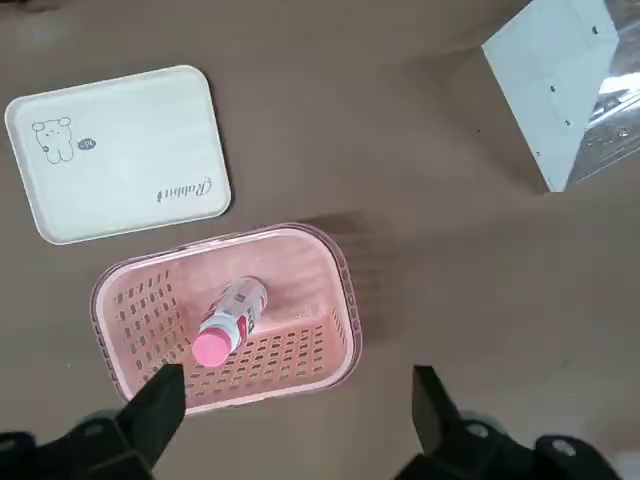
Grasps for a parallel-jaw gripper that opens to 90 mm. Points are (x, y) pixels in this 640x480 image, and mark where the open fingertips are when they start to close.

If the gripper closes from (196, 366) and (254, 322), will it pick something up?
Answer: Yes

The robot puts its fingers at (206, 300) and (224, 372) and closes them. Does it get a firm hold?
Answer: Yes

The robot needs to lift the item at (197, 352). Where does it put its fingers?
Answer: [[191, 322], [248, 340]]

